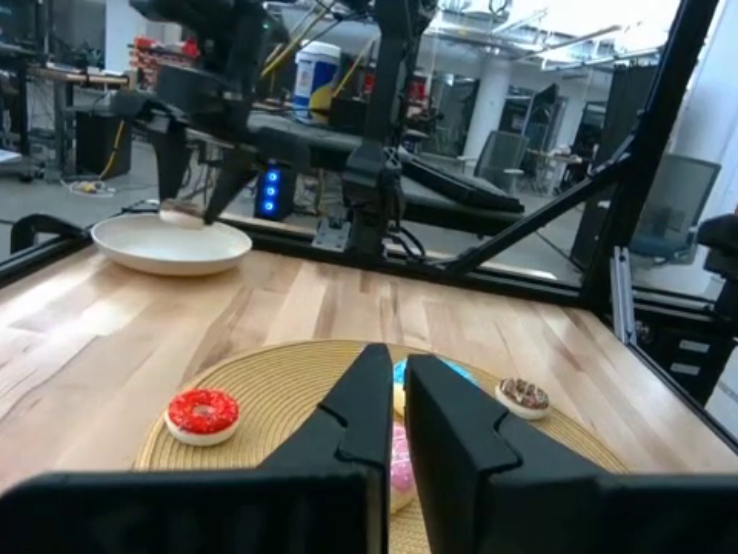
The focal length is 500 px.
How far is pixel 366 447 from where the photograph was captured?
6.2cm

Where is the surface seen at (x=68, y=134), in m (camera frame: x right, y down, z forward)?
(-2.151, -1.018, 3.493)

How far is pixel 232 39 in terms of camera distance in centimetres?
42.9

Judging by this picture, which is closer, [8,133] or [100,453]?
[100,453]

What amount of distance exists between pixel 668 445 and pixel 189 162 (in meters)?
0.511

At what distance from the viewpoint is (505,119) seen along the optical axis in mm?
4188

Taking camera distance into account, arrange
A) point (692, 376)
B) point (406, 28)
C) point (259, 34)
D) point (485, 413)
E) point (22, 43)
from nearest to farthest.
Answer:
point (485, 413) < point (259, 34) < point (406, 28) < point (692, 376) < point (22, 43)

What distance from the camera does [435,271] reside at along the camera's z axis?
74.3 centimetres

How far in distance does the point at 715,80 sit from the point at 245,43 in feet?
11.580

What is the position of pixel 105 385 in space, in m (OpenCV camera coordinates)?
(-0.202, 0.083, 0.373)

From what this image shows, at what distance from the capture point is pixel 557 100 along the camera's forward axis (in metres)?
4.090

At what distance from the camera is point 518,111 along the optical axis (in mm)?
4162

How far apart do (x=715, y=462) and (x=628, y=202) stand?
1.319 ft

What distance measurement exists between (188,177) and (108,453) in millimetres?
274

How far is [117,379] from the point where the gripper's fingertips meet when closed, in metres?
0.345

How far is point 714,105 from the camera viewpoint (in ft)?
10.001

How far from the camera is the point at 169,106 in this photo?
439 mm

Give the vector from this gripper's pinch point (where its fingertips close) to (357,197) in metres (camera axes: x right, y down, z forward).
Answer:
(-0.024, -0.133, 0.601)

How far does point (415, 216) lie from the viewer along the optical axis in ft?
2.520

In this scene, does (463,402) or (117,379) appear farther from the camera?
(117,379)

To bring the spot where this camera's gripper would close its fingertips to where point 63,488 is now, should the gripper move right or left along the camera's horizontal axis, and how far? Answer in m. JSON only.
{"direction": "left", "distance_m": 0.029}

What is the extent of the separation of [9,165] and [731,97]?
4566 mm

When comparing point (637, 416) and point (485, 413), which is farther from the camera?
point (637, 416)

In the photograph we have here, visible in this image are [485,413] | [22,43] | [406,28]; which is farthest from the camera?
[22,43]

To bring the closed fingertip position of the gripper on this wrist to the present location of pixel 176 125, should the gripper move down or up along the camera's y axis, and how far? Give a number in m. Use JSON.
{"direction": "up", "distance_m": 0.160}

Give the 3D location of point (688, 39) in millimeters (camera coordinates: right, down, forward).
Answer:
(400, -298, 630)

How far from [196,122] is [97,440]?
0.901 ft
